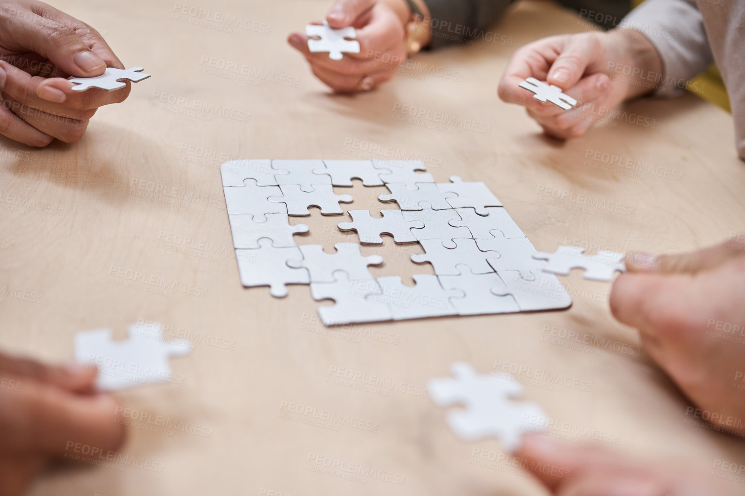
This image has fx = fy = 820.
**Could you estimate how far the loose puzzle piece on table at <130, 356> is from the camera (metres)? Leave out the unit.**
0.398

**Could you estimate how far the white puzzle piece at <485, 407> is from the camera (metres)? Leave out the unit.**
0.377

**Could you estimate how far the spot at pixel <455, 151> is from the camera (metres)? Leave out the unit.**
0.616

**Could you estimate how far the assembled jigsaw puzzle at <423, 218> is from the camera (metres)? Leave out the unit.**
0.519

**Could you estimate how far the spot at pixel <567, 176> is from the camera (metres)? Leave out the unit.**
0.603

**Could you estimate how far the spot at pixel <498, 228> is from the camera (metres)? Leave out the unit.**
0.517

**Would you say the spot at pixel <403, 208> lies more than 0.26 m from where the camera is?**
Yes

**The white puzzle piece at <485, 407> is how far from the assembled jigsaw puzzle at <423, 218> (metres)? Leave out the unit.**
0.169

